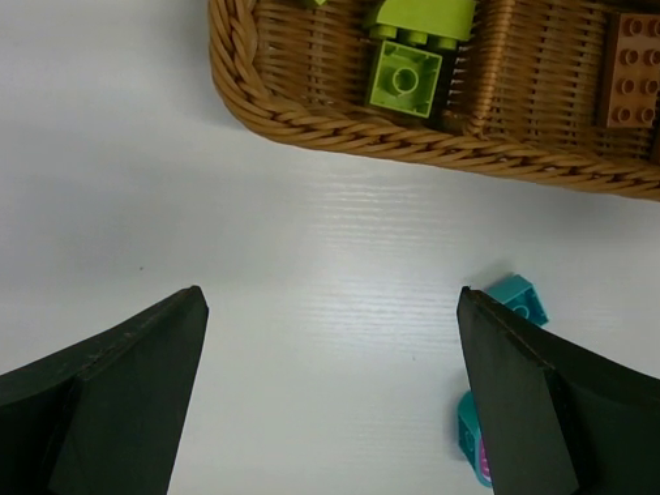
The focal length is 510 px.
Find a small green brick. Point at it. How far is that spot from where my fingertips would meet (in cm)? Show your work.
Where the fingertips would meet: at (329, 299), depth ≈ 14.9 cm
Small green brick: at (405, 75), depth ≈ 26.3 cm
Forward = object depth - fingertip depth = 26.3 - 14.9 = 11.4 cm
Right of the fingertips ≈ 3.3 cm
Down from the fingertips ≈ -10.1 cm
Distance = sqrt(forward^2 + right^2 + down^2) = sqrt(11.4^2 + 3.3^2 + (-10.1)^2) = 15.6 cm
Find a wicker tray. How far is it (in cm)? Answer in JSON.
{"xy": [291, 65], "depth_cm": 26.7}
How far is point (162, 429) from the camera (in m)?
0.116
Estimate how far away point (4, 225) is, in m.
0.267
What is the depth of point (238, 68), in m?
0.212
